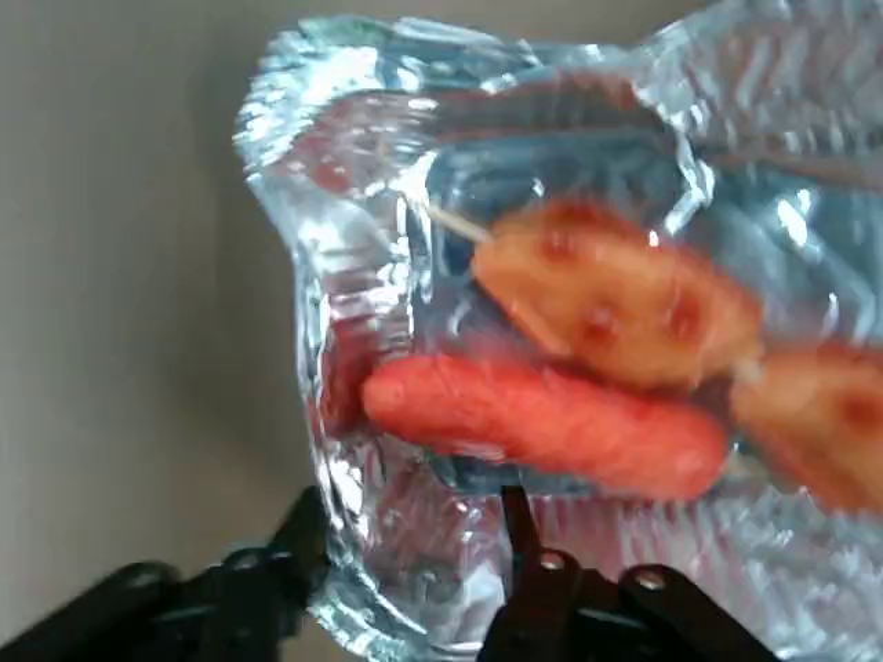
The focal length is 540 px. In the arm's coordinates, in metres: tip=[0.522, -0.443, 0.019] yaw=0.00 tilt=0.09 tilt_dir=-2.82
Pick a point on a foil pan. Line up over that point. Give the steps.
Foil pan: pixel (727, 131)
Spot straight below the gripper: (415, 512)
Error right in the image ≈ 0.087 m
Error up in the image ≈ 0.109 m
Image right, in the arm's axes = (cos(yaw), sin(yaw)) = (cos(0.00), sin(0.00)) = (1.000, 0.000)
Image up, in the arm's axes = (-sin(yaw), cos(yaw)) = (0.000, 1.000)
Move = error right · image right + error up · image up = 0.087 · (1.000, 0.000) + 0.109 · (0.000, 1.000) = (0.087, 0.109) m
Goal = tip + move = (0.522, -0.443) + (0.087, 0.109) = (0.609, -0.334) m
Length of the move = √(0.087² + 0.109²) = 0.139 m
Lined up to begin with (within 0.02 m)? 0.139 ≥ 0.02, so no
